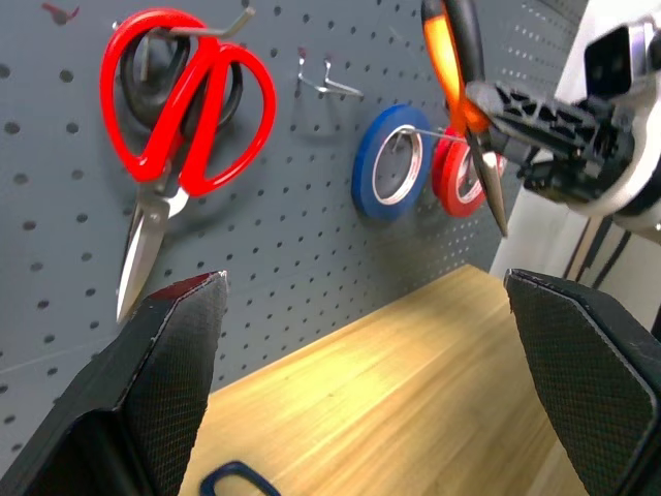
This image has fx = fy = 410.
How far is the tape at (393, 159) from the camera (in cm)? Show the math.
Real size ≈ 11.0 cm
Opposite edges: (374, 217), (411, 108)
Size in pixels = √((411 - 374)² + (217 - 108)²) = 115 px
Distance = focal length · real size / size in pixels = 410 · 11.0 / 115 = 39.2 cm
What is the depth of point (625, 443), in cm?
6.2
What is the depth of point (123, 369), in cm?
6.3
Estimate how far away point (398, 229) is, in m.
0.490
